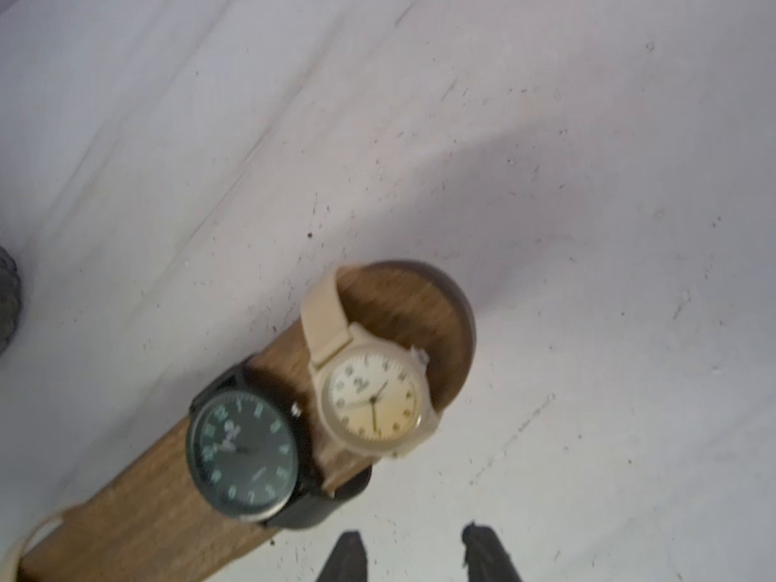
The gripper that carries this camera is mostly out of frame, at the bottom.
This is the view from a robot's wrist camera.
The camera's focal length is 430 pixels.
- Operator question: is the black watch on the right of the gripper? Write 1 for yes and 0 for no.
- 0
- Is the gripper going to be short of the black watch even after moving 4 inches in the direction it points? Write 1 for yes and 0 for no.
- 0
